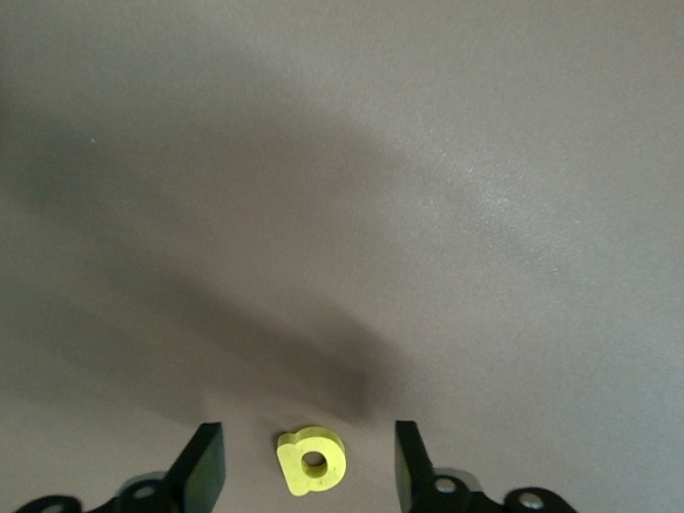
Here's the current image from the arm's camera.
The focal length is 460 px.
From the lens, the surface at column 652, row 74 is about 155 millimetres away.
From where the picture was taken, the surface at column 31, row 472 is about 177 millimetres away.
The camera is separated from the yellow letter at column 310, row 463 by 181 millimetres.
